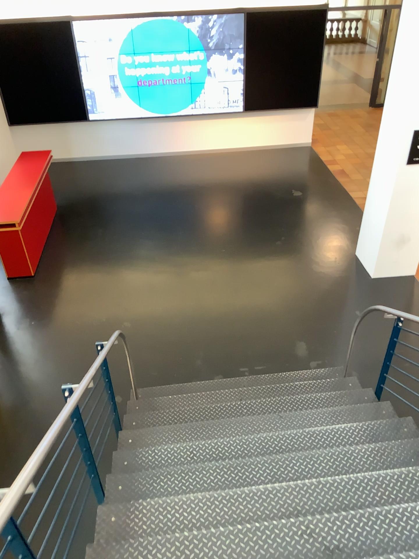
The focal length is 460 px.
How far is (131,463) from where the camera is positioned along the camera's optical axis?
307 cm

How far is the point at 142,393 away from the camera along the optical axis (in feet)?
15.1

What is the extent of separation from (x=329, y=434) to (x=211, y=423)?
91cm

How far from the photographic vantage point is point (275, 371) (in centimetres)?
495

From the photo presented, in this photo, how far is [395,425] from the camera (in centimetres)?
328

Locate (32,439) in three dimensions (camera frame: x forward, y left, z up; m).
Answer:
(4.48, 1.70, -1.60)

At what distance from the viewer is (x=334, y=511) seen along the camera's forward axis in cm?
243

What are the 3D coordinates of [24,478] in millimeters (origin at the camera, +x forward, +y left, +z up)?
(1493, 595, -660)

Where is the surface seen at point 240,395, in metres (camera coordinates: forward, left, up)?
(4.25, -0.29, -1.12)

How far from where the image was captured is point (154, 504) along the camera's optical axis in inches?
101

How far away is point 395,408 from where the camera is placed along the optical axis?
358 cm

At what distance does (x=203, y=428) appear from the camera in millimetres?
3570

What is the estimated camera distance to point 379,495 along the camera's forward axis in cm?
252

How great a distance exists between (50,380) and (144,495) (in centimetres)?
257

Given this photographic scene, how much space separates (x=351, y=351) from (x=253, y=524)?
7.67ft
